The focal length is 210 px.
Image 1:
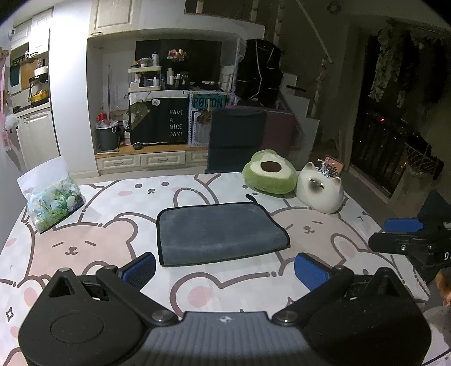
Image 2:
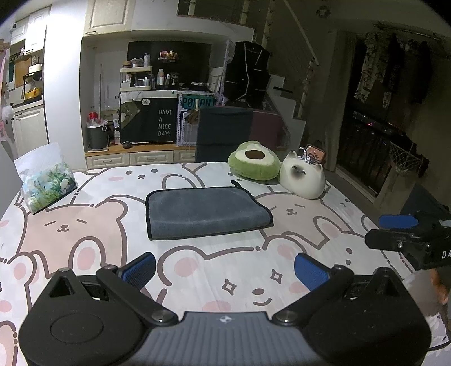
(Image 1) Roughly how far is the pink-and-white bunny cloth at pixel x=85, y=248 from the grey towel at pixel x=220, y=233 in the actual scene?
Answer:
roughly 33.3 cm
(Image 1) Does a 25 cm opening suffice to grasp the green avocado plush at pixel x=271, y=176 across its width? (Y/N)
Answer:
Y
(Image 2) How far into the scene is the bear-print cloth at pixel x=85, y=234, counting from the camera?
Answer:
40.6 cm from the camera.
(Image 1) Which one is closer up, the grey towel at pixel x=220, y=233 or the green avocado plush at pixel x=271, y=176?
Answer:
the grey towel
